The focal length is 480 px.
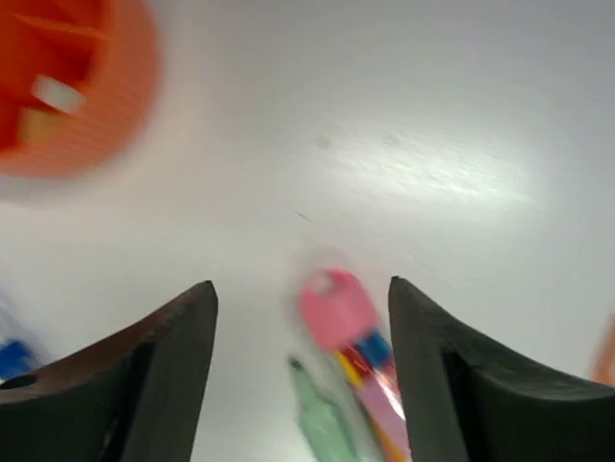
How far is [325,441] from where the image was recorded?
0.307 m

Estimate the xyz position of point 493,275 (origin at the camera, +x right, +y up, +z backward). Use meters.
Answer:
(0.123, -0.030, -0.313)

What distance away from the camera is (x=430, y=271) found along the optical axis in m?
0.315

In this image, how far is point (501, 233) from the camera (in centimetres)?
31.3

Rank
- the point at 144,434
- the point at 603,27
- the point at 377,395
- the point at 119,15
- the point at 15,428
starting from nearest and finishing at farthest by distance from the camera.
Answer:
the point at 15,428 → the point at 144,434 → the point at 119,15 → the point at 377,395 → the point at 603,27

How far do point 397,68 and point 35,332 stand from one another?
0.989ft

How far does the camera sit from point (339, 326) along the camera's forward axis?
0.281 meters

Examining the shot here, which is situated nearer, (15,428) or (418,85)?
(15,428)

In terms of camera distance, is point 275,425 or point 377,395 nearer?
point 377,395

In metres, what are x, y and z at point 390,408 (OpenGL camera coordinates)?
(0.048, -0.103, -0.277)

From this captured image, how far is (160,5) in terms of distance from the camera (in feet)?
1.062

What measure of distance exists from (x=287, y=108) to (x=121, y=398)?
0.265m

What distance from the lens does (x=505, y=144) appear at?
0.314 metres

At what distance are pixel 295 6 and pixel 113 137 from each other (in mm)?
153

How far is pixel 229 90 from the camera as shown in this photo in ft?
1.055

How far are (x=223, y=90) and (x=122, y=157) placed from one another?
0.081 m

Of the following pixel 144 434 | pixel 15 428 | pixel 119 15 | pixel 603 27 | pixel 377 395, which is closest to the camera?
pixel 15 428

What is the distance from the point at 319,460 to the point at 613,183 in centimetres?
26.7

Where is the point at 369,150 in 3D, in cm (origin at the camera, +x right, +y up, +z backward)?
(4.2, 5.3, -31.7)

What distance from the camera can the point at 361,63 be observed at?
0.318 meters

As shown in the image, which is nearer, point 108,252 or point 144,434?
point 144,434

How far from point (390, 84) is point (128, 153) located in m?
0.182

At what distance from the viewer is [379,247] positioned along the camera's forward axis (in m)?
0.316
